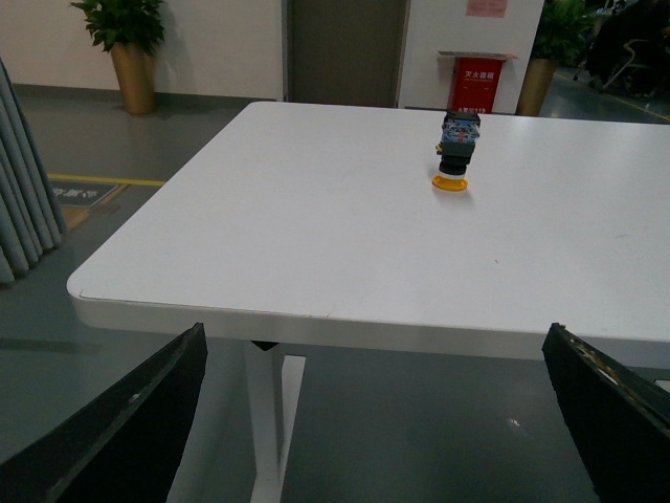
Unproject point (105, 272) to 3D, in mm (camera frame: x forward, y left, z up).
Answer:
(301, 166, -11)

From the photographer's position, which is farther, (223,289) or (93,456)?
(223,289)

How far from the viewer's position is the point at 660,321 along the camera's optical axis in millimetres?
282

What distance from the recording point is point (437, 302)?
288 millimetres

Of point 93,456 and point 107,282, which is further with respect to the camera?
point 107,282

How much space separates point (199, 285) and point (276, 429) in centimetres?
40.8

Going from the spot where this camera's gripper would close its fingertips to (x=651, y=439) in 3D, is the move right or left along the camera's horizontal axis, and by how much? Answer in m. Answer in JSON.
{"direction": "right", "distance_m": 0.045}

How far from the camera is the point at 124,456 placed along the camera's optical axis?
0.069m

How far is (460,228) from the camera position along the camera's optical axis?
38.5 centimetres

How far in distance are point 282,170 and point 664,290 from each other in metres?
0.387

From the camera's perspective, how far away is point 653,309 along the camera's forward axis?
0.293 m

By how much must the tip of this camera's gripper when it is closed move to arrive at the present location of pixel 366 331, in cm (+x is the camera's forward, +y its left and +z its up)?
(17.0, -1.2, -2.7)

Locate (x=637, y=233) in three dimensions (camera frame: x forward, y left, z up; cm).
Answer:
(39.7, -29.0, 2.3)

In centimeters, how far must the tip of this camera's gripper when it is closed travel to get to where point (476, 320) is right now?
19.2

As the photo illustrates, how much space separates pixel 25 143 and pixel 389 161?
1.654 meters

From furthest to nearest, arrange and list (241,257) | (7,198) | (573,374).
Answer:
1. (7,198)
2. (241,257)
3. (573,374)

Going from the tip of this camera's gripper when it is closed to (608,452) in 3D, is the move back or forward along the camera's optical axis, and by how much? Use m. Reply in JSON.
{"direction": "back", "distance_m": 0.022}

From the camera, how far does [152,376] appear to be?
0.079m

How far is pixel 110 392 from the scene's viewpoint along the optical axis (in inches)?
2.97

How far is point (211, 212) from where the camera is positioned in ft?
1.290

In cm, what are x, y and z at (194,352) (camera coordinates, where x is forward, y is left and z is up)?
(9.4, 3.2, -2.1)

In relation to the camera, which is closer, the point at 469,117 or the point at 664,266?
the point at 664,266

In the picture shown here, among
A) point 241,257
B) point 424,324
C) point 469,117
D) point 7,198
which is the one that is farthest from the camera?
point 7,198

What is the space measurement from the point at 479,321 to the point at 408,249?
3.78 inches

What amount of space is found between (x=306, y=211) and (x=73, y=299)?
0.208m

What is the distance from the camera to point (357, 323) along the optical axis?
0.268 m

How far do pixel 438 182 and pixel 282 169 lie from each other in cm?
18.3
